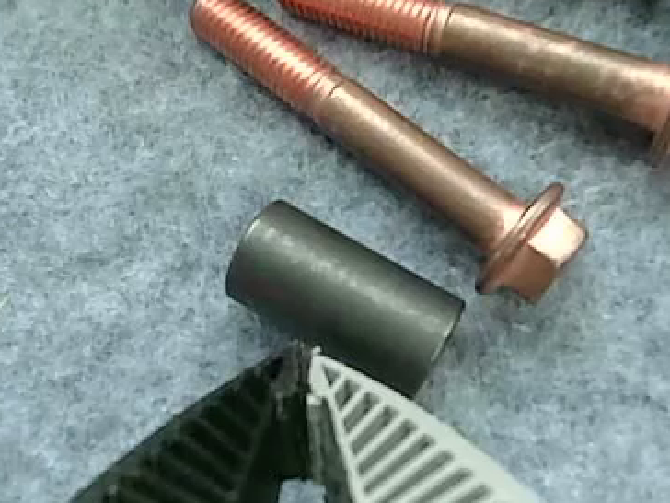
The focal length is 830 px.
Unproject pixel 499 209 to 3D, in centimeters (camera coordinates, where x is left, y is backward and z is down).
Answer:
(-2.5, -12.4, -0.6)

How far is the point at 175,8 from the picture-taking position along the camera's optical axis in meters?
0.147

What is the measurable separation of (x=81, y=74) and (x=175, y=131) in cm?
2.0

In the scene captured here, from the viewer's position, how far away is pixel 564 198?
5.35 inches

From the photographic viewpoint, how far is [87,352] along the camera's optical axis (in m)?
0.144

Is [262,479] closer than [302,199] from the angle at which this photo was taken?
Yes

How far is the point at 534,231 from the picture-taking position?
11.9 centimetres

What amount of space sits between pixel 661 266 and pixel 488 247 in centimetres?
3.0

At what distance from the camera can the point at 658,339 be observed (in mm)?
132

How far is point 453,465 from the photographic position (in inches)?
3.84

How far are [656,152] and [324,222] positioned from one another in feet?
0.176

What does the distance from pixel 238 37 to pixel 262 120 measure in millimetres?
14

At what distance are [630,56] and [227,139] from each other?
0.067 m

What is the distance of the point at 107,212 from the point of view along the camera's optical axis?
0.478ft

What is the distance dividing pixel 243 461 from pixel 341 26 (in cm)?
7.5

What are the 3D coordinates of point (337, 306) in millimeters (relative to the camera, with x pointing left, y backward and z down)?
(0, -124, 8)

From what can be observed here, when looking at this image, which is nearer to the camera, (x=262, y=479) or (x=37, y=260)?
(x=262, y=479)

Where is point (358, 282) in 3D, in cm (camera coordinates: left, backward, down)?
(-0.3, -12.3, 0.5)

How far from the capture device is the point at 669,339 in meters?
0.132

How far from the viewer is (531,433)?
5.25 inches
